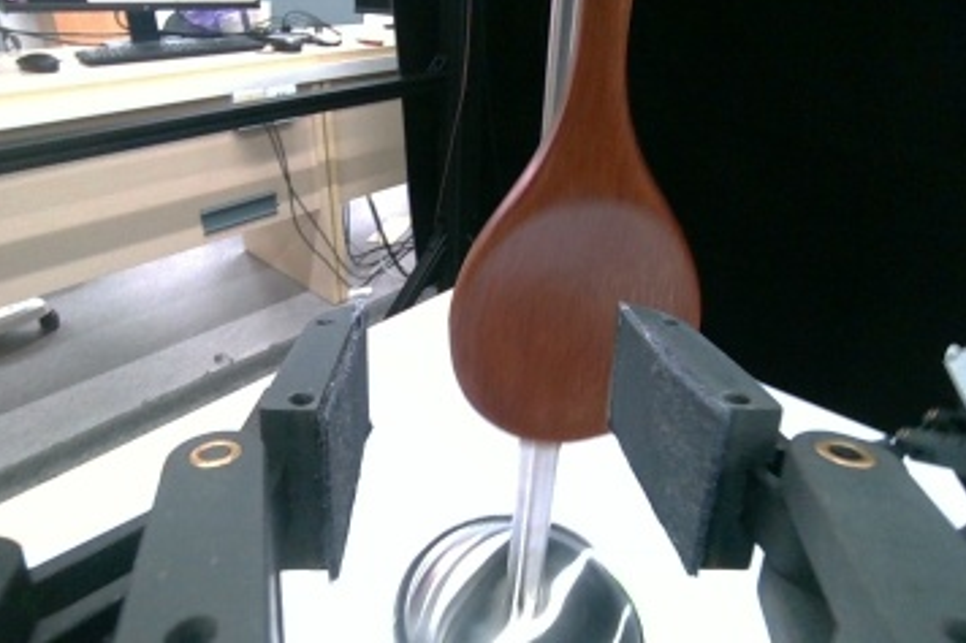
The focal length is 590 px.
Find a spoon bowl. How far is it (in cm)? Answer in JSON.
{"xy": [571, 305], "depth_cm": 17.1}
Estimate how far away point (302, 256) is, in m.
1.793
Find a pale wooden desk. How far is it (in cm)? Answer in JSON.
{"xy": [55, 223], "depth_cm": 120.4}
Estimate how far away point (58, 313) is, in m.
1.738
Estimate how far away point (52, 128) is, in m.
1.101
